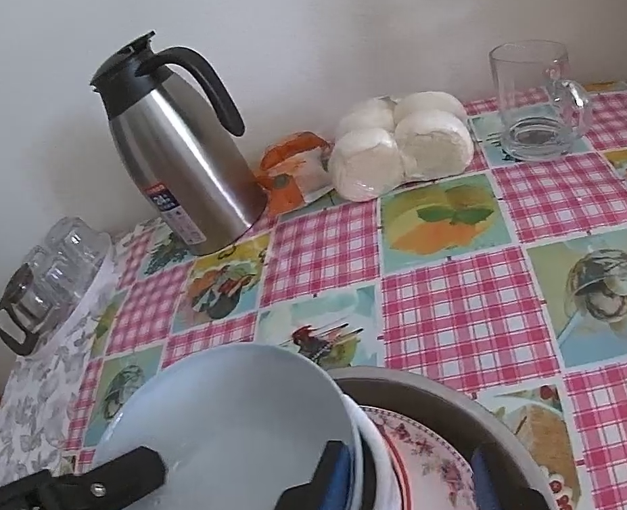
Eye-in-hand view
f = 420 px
<question>So how far away from us is the wide grey dish at [484, 419] in this picture? In mm, please. Answer in a sentence.</question>
<answer>Judging by eye, the wide grey dish at [484, 419] is 177 millimeters from the camera.</answer>
<question>How far away from the viewer does the pale blue bowl at [238, 442] sit? In mm, please. Answer in a sentence.</question>
<answer>In camera coordinates, the pale blue bowl at [238, 442] has a depth of 155 millimeters.</answer>
<question>Depth of the orange packet at [292, 171] minus depth of the floral-rimmed plate at [441, 469]? In mm, please. Answer in a sentence.</question>
<answer>Along the optical axis, the orange packet at [292, 171] lies beyond the floral-rimmed plate at [441, 469] by 295 millimeters.</answer>
<question>I need to know if pixel [168, 75] is closer than 930 millimeters to the camera. Write 1 for yes and 0 for no.</question>
<answer>1</answer>
<question>Estimate the true distance between the floral-rimmed plate at [441, 469] and the steel thermos jug at [177, 144]. In mm, please. Answer in a sentence.</question>
<answer>The estimated distance from the steel thermos jug at [177, 144] to the floral-rimmed plate at [441, 469] is 412 millimeters.</answer>
<question>How far into the scene is pixel [382, 483], counting from the camera? In mm, please. Answer in a sentence.</question>
<answer>Pixel [382, 483] is at a depth of 111 millimeters.</answer>
<question>Depth estimate for the steel thermos jug at [177, 144], please. In mm, please. Answer in a sentence.</question>
<answer>The picture puts the steel thermos jug at [177, 144] at a depth of 441 millimeters.</answer>
<question>Give me the depth of pixel [151, 76]. In mm, please. Answer in a sentence.</question>
<answer>Judging by eye, pixel [151, 76] is 409 millimeters from the camera.</answer>
